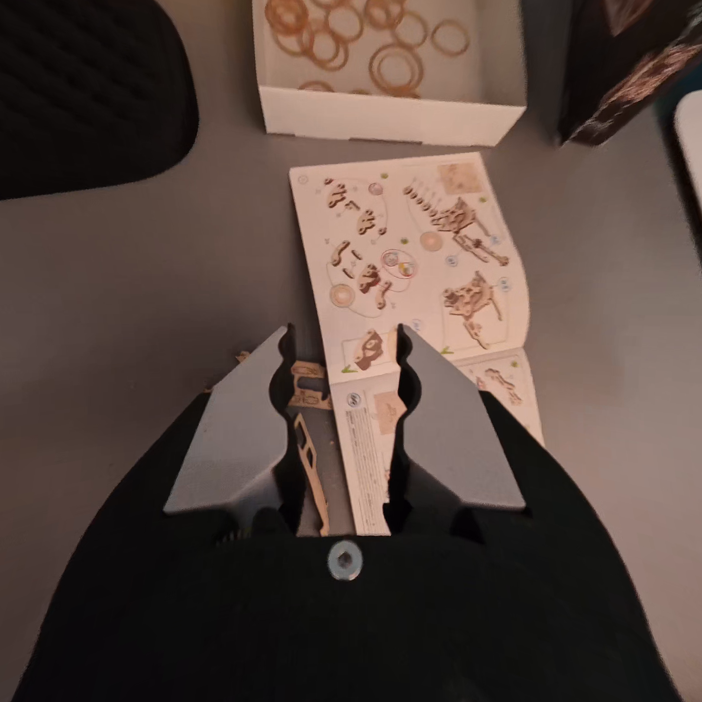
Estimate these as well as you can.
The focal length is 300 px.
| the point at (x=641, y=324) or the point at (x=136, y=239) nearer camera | the point at (x=136, y=239) |
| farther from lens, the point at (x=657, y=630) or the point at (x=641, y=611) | the point at (x=657, y=630) |
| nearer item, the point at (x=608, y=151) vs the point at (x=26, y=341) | the point at (x=26, y=341) |
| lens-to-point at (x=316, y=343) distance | 197 millimetres |
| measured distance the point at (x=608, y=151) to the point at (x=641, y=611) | 318 millimetres |
